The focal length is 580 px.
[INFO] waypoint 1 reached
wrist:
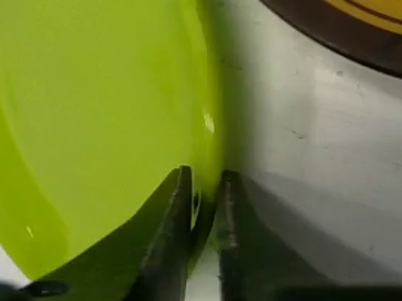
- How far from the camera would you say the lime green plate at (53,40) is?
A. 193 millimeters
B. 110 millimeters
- A
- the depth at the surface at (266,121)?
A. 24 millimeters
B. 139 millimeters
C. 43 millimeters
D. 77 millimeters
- B
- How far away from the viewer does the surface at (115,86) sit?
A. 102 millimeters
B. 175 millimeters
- B
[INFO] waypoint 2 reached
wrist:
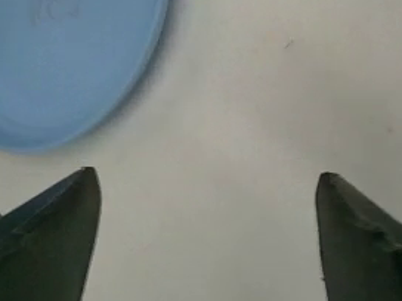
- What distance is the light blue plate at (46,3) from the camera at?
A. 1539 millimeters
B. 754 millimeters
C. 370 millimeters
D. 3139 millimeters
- C
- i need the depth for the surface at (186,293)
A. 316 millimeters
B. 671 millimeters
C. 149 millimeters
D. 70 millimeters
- A
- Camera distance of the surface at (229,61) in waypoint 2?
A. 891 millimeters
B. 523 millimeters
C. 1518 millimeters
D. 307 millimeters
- D
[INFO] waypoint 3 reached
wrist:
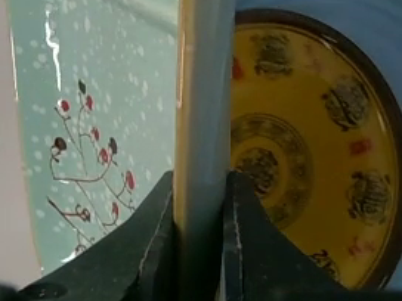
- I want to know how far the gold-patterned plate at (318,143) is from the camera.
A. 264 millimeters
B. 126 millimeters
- A
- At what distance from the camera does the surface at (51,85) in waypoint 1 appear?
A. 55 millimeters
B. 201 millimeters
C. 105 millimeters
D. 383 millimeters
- B
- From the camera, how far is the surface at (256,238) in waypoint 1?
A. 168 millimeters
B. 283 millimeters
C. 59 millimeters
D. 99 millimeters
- D
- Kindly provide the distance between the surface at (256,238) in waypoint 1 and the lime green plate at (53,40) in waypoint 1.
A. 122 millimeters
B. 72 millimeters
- A
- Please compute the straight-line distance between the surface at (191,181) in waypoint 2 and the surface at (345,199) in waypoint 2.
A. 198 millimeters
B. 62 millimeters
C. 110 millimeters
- A
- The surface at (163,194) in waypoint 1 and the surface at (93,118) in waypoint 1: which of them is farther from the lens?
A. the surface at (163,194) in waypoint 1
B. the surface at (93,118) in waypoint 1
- B
